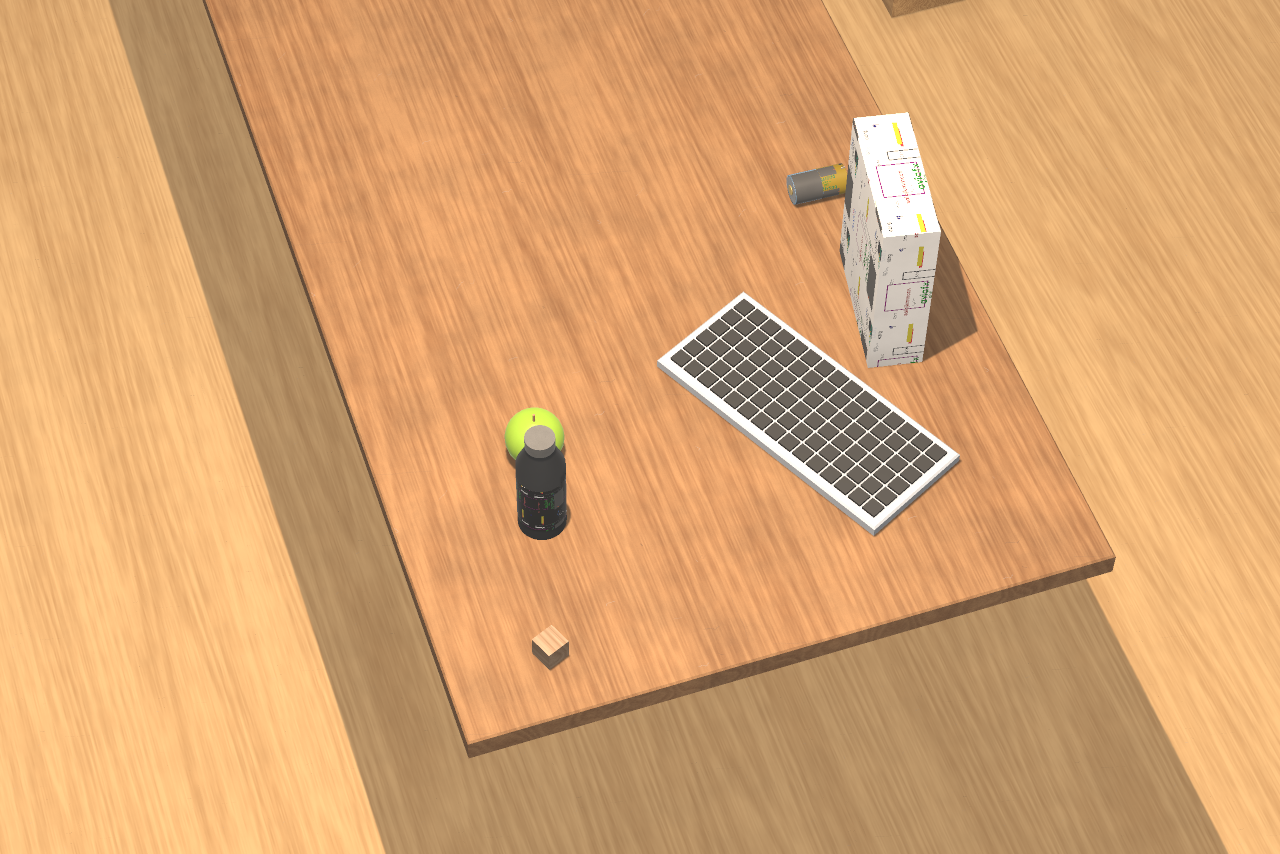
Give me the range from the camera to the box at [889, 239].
The camera is separated from the box at [889, 239] by 9.3 feet.
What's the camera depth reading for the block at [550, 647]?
From the viewpoint of this photo, the block at [550, 647] is 9.0 feet away.
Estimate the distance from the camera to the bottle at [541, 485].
The bottle at [541, 485] has a depth from the camera of 9.1 feet.
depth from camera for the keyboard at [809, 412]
From where the picture was taken, the keyboard at [809, 412] is about 9.6 feet away.
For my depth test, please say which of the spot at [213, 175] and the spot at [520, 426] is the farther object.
Of the spot at [213, 175] and the spot at [520, 426], the more distant from the viewpoint is the spot at [213, 175].
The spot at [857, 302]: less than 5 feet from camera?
No.
